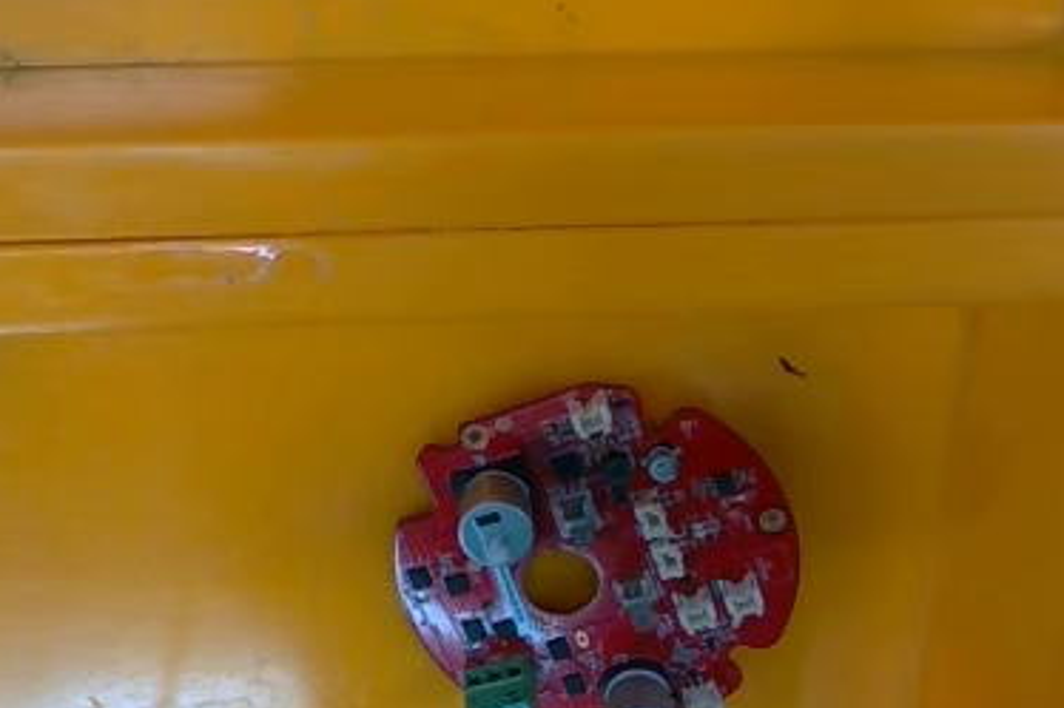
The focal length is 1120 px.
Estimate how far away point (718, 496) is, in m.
0.250
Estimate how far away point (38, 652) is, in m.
0.266
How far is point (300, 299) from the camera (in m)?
0.176
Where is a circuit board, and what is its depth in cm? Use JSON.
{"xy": [684, 544], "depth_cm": 25.3}
